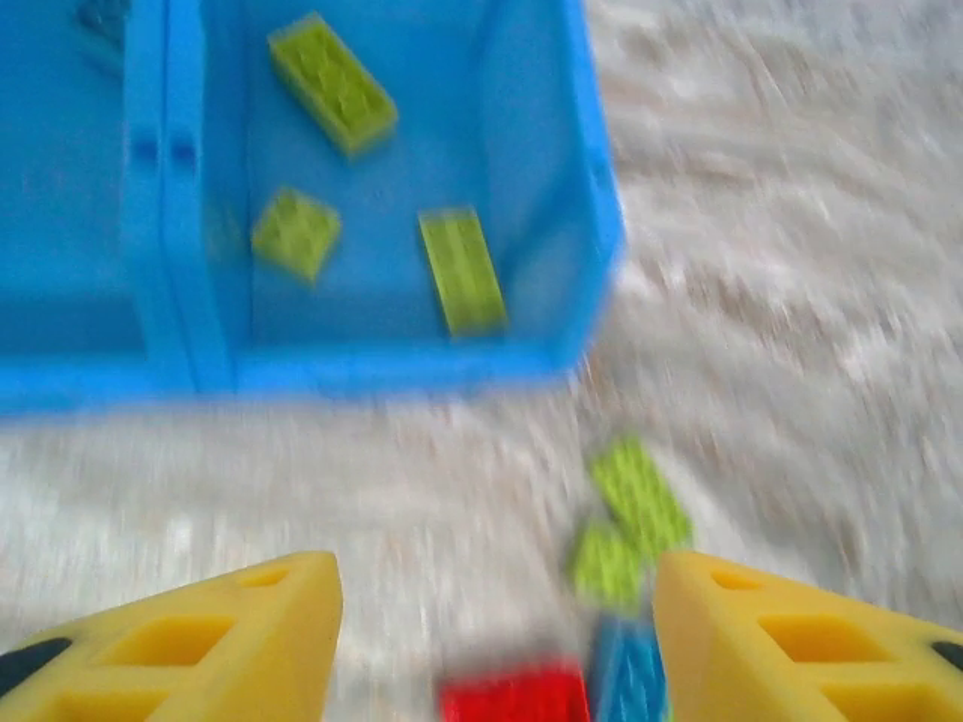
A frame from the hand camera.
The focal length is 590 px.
Say whether I should move up or down, in my camera's view, to point at the lime green lego at x=316, y=63. up
Say whether I should move up or down, in my camera's view, to point at the blue bin at x=489, y=78. up
gripper to the lime green lego at x=316, y=63: go left or go right? left
